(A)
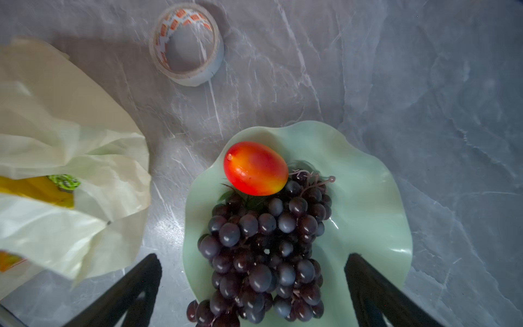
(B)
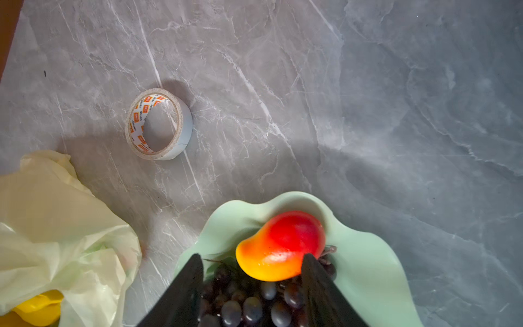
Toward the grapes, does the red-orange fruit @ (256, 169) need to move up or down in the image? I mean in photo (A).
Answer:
down
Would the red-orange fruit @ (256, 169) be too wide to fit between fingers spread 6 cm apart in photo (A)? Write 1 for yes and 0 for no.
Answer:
0
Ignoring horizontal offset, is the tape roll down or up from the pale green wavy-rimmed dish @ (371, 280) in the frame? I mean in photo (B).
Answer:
up
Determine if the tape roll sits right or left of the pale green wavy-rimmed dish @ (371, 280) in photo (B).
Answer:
left
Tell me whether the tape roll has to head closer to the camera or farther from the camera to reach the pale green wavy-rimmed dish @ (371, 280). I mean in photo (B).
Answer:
closer
